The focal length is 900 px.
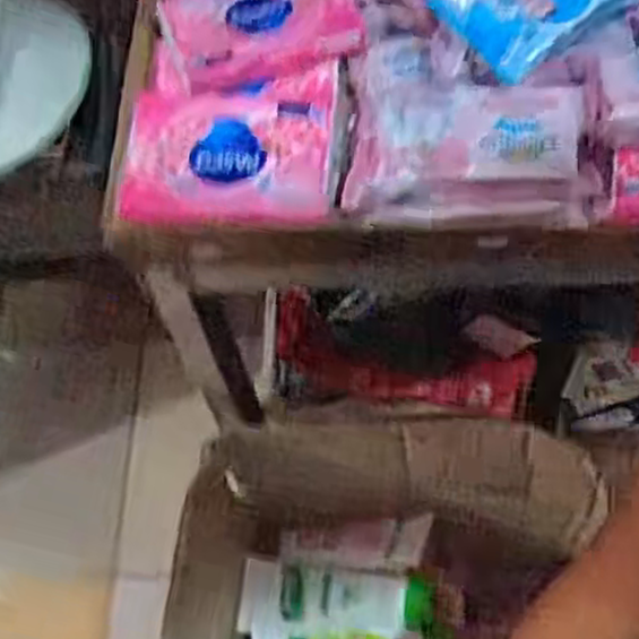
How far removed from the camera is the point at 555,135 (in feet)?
2.08

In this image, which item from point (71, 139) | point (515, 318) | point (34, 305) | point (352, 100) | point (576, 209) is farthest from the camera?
point (34, 305)

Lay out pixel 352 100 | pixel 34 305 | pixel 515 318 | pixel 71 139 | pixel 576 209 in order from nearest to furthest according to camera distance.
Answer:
pixel 576 209 → pixel 352 100 → pixel 515 318 → pixel 71 139 → pixel 34 305

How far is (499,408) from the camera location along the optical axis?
3.602 ft

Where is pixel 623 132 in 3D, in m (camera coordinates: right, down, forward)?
(0.218, -0.134, 0.630)

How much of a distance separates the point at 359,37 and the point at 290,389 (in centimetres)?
47.5

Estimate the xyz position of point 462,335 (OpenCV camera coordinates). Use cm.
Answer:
(16.9, 1.8, 106.3)

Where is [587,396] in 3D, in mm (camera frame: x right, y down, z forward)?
(322, 92, 1079)

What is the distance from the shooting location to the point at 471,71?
0.68 meters

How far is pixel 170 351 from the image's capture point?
5.540ft

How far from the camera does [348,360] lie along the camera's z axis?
1.08 m

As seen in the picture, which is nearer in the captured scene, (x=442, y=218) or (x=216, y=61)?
(x=442, y=218)

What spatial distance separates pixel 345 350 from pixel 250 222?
420 millimetres

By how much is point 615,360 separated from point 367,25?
52.5 centimetres

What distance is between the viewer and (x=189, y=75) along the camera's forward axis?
2.447ft

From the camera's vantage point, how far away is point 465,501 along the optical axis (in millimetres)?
736

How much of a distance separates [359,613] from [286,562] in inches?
2.99

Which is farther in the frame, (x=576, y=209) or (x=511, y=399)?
(x=511, y=399)

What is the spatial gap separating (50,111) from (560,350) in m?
0.69

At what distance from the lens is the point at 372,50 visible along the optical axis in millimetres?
761

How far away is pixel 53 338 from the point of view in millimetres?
1627

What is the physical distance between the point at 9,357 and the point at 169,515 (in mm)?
432

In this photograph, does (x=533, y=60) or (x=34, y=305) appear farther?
(x=34, y=305)
